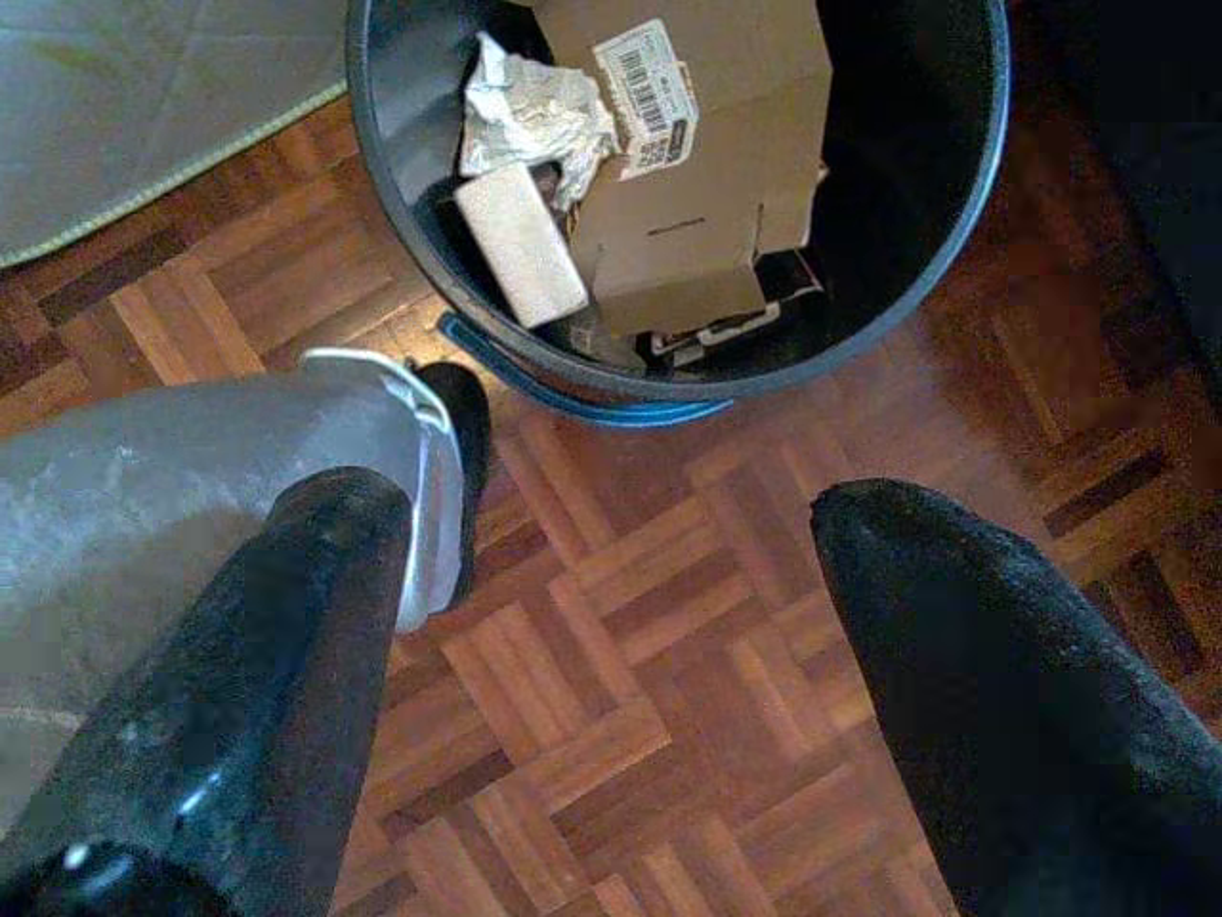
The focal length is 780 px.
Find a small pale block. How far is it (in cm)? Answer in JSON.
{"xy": [520, 243], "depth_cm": 40.8}
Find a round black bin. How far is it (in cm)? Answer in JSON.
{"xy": [953, 228], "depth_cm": 33.8}
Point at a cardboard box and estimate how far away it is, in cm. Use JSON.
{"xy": [695, 172], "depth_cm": 44.0}
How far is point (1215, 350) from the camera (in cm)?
61.6
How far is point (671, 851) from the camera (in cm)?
67.3
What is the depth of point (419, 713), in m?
0.654
